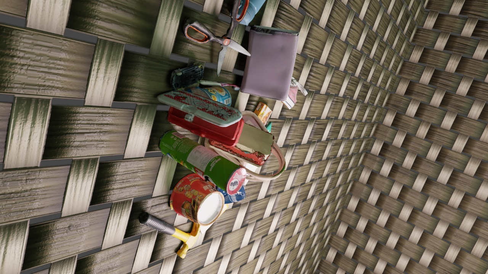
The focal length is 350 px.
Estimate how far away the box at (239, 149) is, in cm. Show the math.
Opposite edges: (209, 140), (263, 164)
True size across the view ≈ 16.2 cm
Apparent size = √((263 − 209)² + (164 − 140)²) = 59 px
Depth = focal length × true size / apparent size = 350 × 16.2 / 59 = 96.1 cm
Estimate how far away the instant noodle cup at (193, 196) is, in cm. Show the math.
Opposite edges: (175, 185), (217, 218)
True size across the view ≈ 15.7 cm
Apparent size = √((217 − 175)² + (218 − 185)²) = 53 px
Depth = focal length × true size / apparent size = 350 × 15.7 / 53 = 103.7 cm
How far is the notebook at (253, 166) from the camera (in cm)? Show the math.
Opposite edges: (271, 121), (244, 185)
True size across the view ≈ 24.5 cm
Apparent size = √((271 − 244)² + (185 − 121)²) = 69 px
Depth = focal length × true size / apparent size = 350 × 24.5 / 69 = 124.3 cm
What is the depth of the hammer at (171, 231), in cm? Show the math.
Opposite edges: (139, 214), (186, 254)
True size across the view ≈ 18.5 cm
Apparent size = √((186 − 139)² + (254 − 214)²) = 62 px
Depth = focal length × true size / apparent size = 350 × 18.5 / 62 = 104.4 cm
